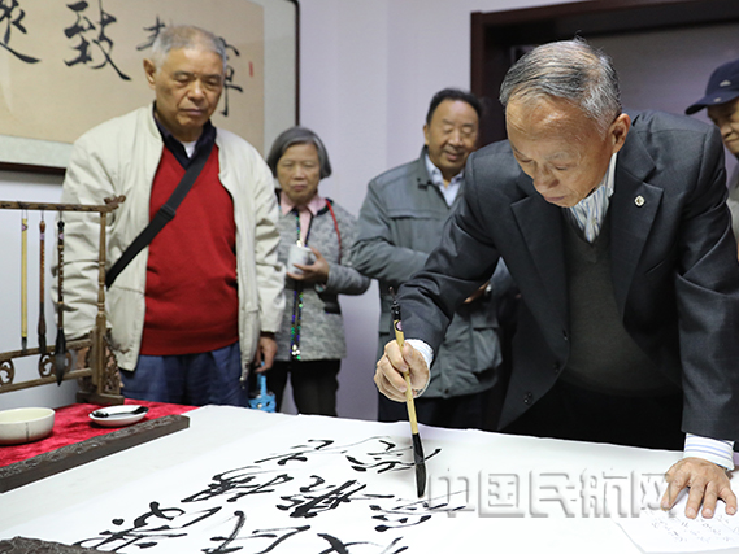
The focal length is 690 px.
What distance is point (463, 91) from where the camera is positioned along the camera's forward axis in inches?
94.5

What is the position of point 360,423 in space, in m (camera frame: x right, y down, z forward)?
(-0.02, 0.31, 1.44)

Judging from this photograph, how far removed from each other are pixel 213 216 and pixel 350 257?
681 millimetres

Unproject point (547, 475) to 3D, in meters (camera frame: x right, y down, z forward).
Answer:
(0.29, 0.32, 1.12)

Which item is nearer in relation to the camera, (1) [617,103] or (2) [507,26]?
(1) [617,103]

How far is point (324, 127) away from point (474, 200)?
6.79ft

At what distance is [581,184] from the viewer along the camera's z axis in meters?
1.13

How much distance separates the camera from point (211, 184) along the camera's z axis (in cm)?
209

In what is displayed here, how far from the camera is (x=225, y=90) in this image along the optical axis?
2.76m

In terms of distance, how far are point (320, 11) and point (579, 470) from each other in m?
2.72

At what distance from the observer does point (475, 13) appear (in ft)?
10.7

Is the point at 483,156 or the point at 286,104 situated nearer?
the point at 483,156

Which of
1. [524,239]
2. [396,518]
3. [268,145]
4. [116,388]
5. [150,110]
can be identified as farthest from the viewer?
[268,145]

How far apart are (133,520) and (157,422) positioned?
1.45 feet

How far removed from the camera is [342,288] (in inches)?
99.4

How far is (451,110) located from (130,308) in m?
1.21

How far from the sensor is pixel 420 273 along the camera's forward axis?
1448 millimetres

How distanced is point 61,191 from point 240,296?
63 centimetres

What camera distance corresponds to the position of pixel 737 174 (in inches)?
88.1

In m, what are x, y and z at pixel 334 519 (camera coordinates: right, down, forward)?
(-0.05, 0.34, 0.97)

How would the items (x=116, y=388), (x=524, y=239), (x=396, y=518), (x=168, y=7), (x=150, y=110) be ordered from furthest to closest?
1. (x=168, y=7)
2. (x=150, y=110)
3. (x=116, y=388)
4. (x=524, y=239)
5. (x=396, y=518)

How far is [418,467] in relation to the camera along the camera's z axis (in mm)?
1076

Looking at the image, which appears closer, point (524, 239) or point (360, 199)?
point (524, 239)
